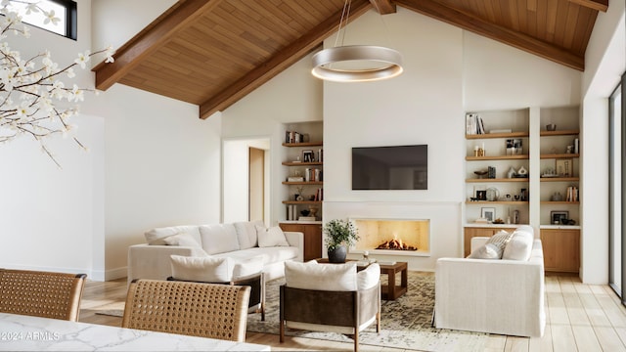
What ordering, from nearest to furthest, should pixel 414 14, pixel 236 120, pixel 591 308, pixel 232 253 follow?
pixel 591 308
pixel 232 253
pixel 414 14
pixel 236 120

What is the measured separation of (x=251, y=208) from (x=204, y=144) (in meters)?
2.57

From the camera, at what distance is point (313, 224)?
927 cm

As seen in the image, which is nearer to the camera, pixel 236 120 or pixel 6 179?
pixel 6 179

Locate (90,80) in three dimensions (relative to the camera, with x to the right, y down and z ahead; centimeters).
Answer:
(-289, -124, 687)

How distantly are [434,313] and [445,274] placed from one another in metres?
0.61

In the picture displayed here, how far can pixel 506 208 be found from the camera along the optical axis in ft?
27.4

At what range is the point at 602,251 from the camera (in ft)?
23.1

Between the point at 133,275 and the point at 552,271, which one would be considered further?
the point at 552,271

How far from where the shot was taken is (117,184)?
745 cm

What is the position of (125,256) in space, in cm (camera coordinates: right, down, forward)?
(-268, 116, 758)

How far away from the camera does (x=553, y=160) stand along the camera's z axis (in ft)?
26.7

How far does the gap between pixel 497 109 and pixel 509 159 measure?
2.77ft

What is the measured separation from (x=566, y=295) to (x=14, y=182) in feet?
26.2

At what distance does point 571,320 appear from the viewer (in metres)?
5.11

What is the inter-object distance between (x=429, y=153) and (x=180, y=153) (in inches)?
160

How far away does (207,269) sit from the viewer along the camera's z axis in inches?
174

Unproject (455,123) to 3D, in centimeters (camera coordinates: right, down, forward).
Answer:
(217, -80, 808)

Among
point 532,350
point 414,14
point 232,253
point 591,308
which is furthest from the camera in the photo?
point 414,14

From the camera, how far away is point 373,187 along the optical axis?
28.1 feet

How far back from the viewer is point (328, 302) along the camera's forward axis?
4051 mm

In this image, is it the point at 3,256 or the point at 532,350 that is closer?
the point at 532,350

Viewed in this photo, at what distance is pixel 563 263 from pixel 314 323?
516cm
